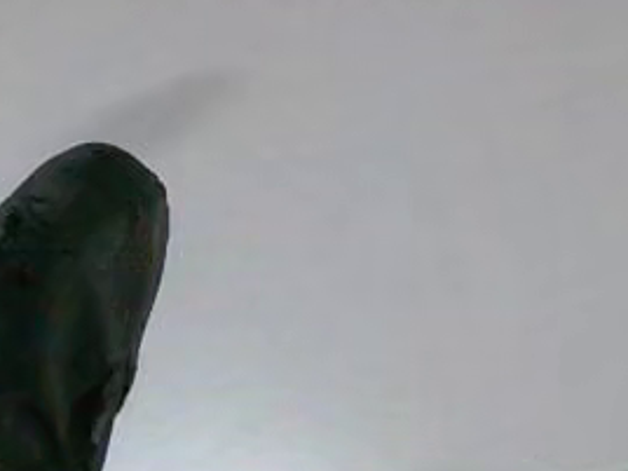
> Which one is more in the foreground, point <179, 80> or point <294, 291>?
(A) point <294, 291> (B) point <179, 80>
A
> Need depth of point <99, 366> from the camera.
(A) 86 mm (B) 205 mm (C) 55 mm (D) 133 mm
A
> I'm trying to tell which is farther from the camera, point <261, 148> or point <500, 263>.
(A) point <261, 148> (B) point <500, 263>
A
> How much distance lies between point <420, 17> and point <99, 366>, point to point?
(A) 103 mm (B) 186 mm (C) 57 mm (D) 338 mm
D
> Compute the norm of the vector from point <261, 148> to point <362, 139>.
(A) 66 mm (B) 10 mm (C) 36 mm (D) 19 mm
C
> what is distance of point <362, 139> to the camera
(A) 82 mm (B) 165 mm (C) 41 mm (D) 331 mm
D
